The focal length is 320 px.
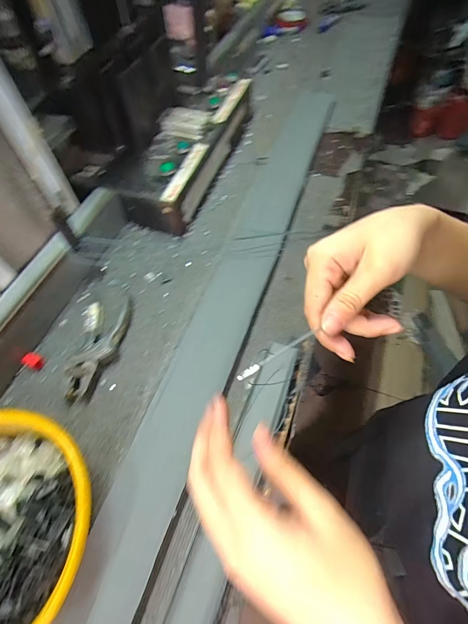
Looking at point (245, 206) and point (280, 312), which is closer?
point (280, 312)

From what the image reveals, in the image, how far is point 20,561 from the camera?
32.0 cm

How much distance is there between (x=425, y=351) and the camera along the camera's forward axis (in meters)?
1.31

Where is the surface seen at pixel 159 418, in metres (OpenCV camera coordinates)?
(-0.103, 0.147, 0.443)

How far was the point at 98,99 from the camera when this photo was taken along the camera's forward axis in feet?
1.92

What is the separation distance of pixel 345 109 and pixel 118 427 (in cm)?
107.2

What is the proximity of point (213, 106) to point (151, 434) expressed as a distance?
69.8 centimetres

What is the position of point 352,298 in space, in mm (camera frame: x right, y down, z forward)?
(80, -9, 216)

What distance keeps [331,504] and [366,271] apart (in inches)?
5.77

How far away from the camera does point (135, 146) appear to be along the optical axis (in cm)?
65.9

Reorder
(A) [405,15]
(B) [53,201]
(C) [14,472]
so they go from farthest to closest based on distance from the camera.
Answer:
(A) [405,15]
(B) [53,201]
(C) [14,472]

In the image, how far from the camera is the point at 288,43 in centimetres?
119.9

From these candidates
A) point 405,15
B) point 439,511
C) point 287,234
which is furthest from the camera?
point 405,15

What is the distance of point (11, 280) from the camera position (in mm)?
477

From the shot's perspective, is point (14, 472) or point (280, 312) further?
point (280, 312)

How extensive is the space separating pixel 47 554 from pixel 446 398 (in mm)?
400

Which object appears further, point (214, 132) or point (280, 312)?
point (214, 132)

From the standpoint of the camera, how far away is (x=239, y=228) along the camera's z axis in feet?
2.01

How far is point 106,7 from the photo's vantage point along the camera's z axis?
51.5cm

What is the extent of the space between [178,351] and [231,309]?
106mm

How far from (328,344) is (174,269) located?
40.8cm

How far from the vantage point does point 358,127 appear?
79.2 cm

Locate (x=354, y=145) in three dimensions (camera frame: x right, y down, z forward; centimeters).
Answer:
(29.8, -41.1, 78.7)
